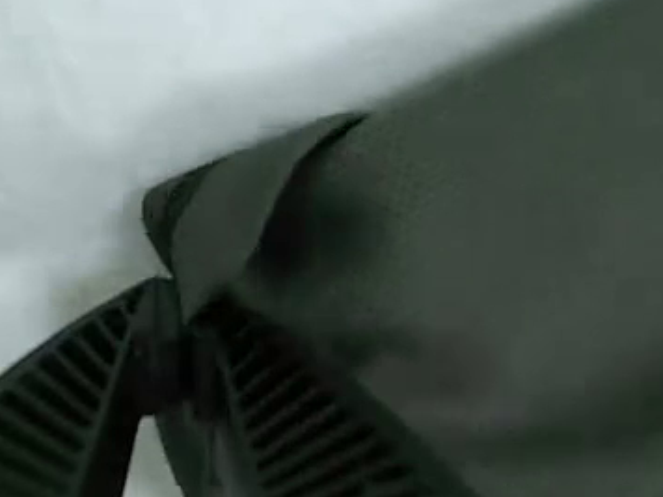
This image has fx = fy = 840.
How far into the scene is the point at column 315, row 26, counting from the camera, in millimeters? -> ~121 mm.
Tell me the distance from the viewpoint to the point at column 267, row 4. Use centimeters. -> ~11.8 cm.
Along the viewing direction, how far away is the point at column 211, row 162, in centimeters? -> ~12.9 cm.
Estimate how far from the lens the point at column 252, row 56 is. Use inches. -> ~4.8 in.
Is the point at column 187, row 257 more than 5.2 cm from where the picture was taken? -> Yes.
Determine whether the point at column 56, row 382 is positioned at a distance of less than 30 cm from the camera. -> Yes.
